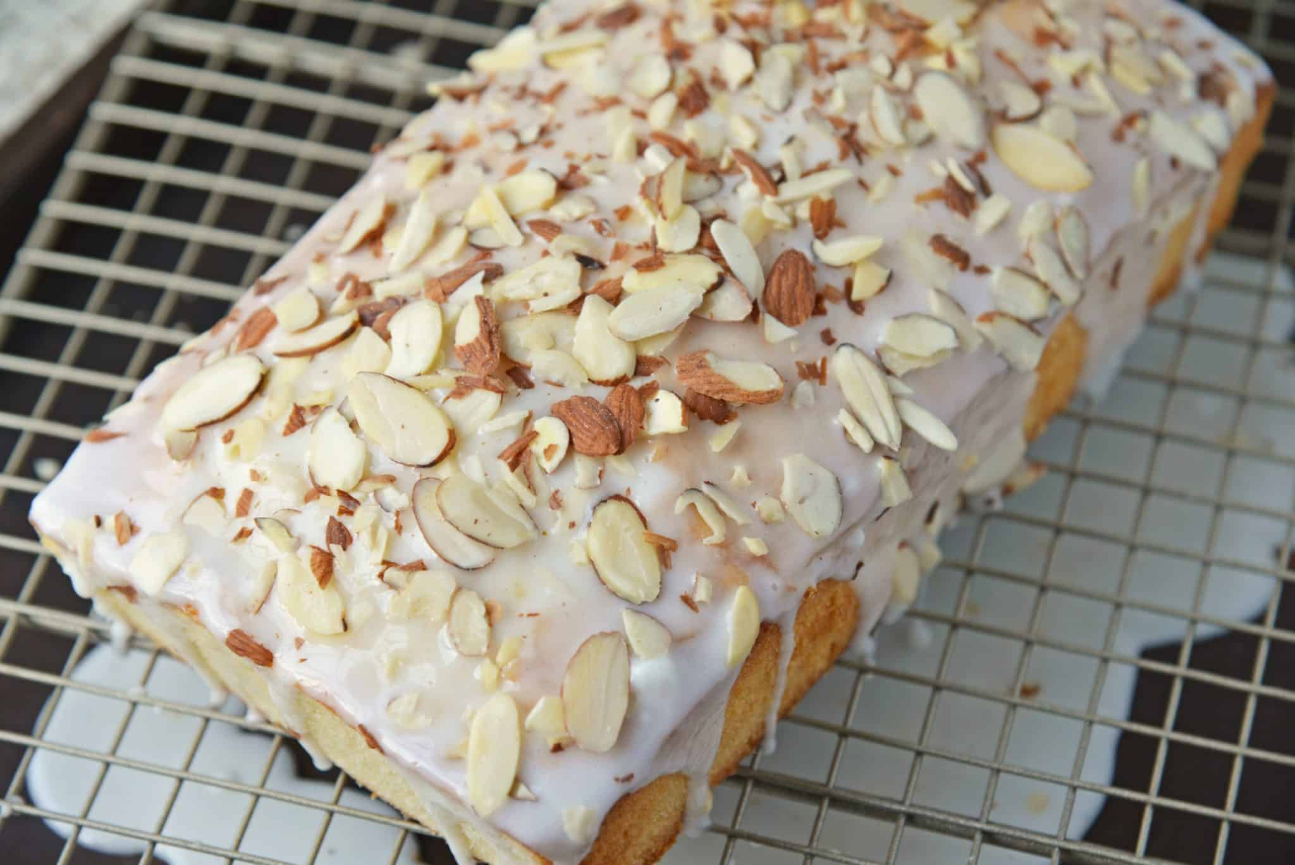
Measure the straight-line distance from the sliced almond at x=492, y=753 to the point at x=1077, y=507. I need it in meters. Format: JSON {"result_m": 0.157}
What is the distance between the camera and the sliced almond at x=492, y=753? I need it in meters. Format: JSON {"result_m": 0.336}
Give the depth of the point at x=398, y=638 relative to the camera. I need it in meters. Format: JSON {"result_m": 0.345}
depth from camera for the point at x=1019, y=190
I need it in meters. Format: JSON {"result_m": 0.400}
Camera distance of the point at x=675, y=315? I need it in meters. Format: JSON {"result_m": 0.365}
